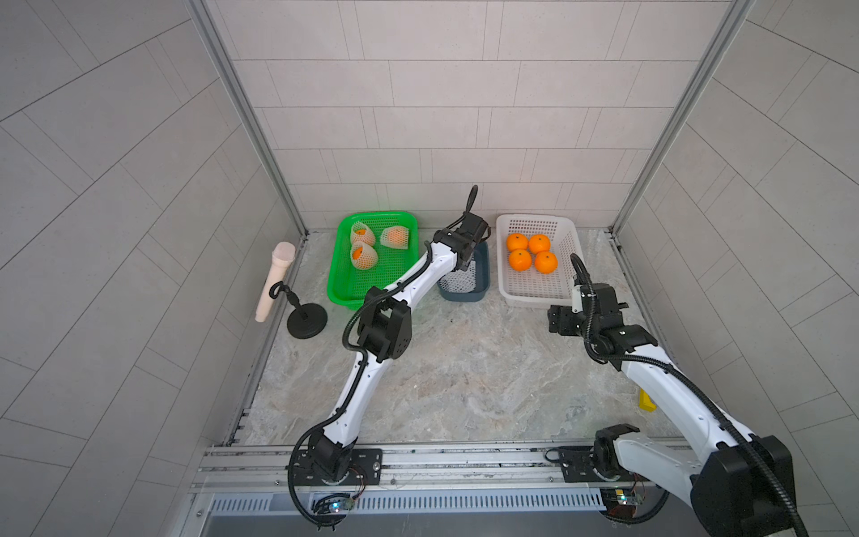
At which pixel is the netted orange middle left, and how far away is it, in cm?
(363, 256), 104.5 cm
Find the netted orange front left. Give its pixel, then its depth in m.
(520, 260), 1.078 m
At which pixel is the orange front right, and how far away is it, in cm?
(513, 241), 113.2 cm
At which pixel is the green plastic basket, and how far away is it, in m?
(348, 284), 1.057 m
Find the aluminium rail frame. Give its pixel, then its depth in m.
(466, 489), 0.720 m
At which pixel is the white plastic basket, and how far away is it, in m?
(532, 289), 1.057 m
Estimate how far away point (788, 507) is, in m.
0.356
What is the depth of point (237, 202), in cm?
88.0
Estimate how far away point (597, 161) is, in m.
1.050
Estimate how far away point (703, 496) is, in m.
0.431
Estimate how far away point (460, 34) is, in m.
0.781
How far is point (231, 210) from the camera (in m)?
0.864
